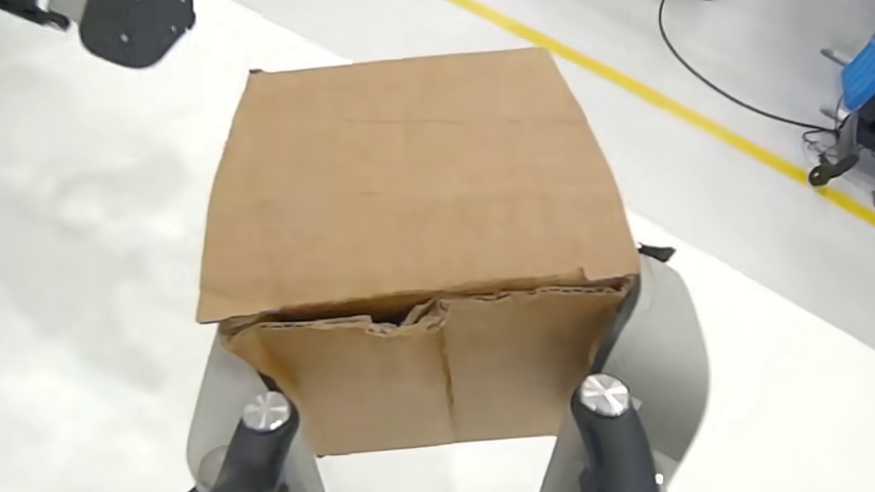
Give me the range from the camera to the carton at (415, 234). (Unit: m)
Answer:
0.097 meters
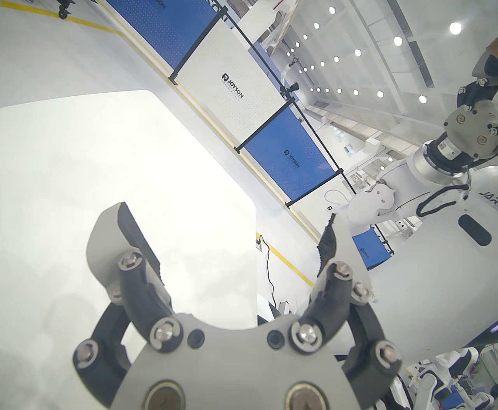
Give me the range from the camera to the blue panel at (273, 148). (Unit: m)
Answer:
3.067 meters
